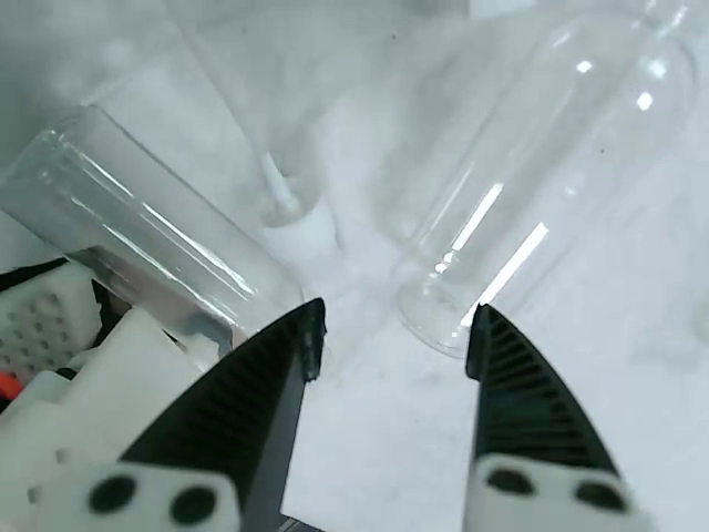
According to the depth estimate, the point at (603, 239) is 0.171 m from the camera.
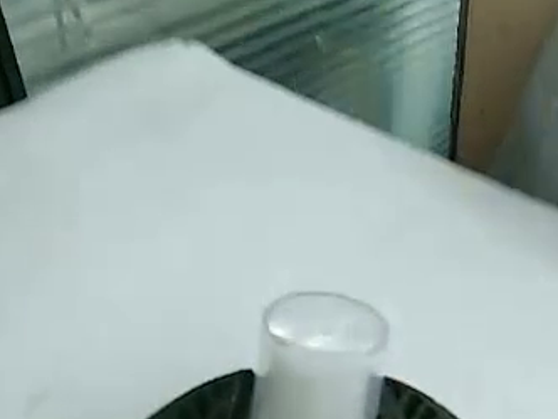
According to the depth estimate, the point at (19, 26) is 0.689 m from the camera.
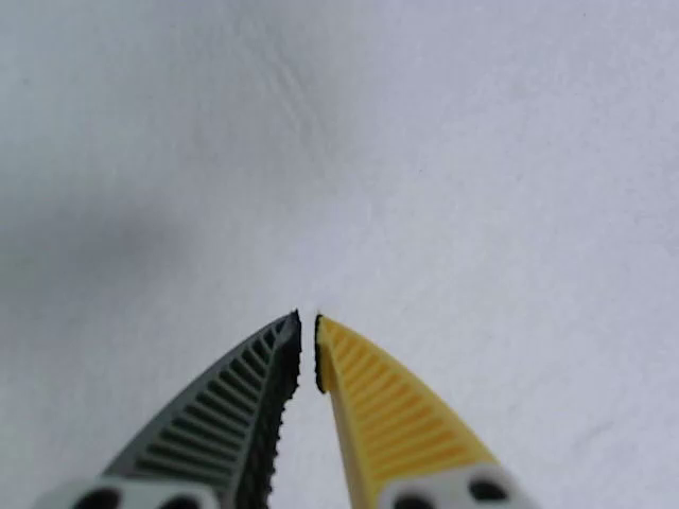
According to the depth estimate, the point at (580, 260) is 0.194 m from the camera.
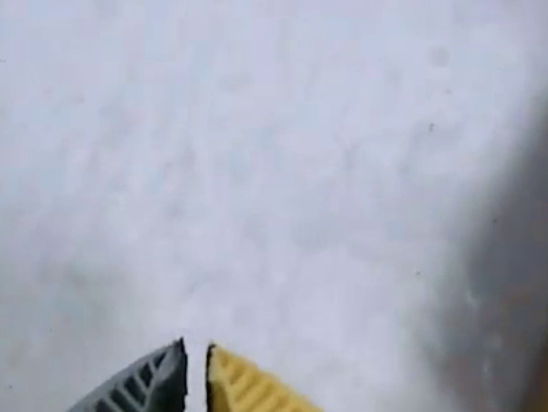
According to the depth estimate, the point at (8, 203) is 0.176 m from the camera.
